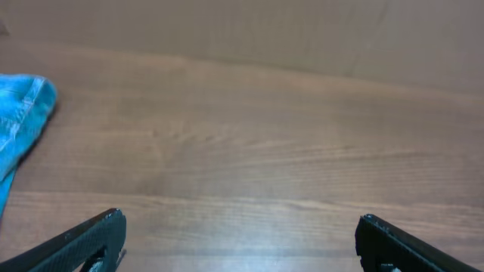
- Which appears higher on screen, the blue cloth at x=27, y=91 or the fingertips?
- the blue cloth at x=27, y=91
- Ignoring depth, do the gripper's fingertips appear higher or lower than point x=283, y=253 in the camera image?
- higher
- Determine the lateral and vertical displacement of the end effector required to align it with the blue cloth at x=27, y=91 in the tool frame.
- 12.6 inches left, then 1.0 inches down
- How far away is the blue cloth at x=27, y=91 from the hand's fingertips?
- 16.8 inches
